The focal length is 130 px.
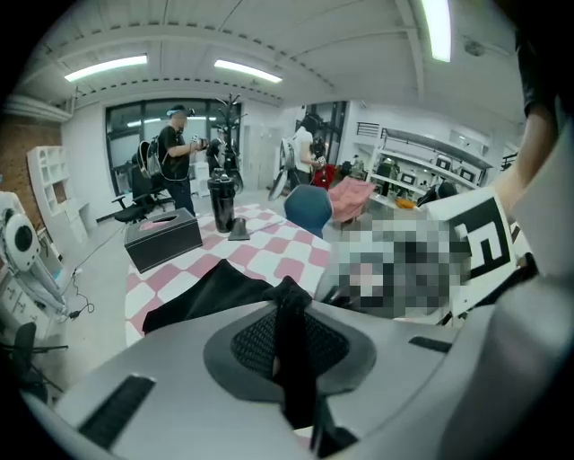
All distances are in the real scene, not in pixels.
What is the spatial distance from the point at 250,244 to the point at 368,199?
236.9cm

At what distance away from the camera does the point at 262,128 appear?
3259 millimetres

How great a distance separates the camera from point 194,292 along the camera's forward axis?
246 mm

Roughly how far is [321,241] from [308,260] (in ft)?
0.398

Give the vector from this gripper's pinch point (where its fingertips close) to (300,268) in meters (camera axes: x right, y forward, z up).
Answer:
(0.034, 0.252, -0.045)

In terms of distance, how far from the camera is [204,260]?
34.0 centimetres

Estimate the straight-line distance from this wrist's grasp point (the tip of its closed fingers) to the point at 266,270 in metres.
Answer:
0.244

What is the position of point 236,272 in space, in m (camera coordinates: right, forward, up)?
(-0.118, 0.309, -0.098)

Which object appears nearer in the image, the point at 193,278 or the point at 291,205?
the point at 193,278

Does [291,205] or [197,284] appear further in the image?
[291,205]

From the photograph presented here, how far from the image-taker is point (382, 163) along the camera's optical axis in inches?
74.06

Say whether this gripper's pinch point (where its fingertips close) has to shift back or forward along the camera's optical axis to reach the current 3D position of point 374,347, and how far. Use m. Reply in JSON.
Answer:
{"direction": "back", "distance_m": 0.069}

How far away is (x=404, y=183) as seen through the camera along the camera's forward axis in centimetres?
167.3

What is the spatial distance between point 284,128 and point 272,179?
1699mm

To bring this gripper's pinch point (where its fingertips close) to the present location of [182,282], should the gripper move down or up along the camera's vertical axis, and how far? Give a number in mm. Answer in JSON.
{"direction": "down", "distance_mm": 68}

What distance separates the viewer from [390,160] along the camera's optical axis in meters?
1.903

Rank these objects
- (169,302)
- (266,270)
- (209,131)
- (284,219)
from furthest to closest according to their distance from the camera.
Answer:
1. (209,131)
2. (284,219)
3. (266,270)
4. (169,302)

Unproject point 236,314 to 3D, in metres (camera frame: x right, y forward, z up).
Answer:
(-0.031, 0.075, -0.052)

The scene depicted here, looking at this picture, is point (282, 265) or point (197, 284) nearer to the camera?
point (197, 284)

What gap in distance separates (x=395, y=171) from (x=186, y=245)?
2.787 metres

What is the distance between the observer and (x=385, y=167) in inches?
72.73

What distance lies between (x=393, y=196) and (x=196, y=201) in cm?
425.1

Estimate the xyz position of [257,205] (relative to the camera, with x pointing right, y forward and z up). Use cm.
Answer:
(-15.1, 72.4, 14.6)

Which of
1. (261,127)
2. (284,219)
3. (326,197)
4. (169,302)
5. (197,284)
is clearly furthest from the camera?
(261,127)

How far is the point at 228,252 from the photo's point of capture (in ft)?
1.261

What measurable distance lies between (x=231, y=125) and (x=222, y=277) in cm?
169.9

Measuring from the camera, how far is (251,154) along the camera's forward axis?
11.094 feet
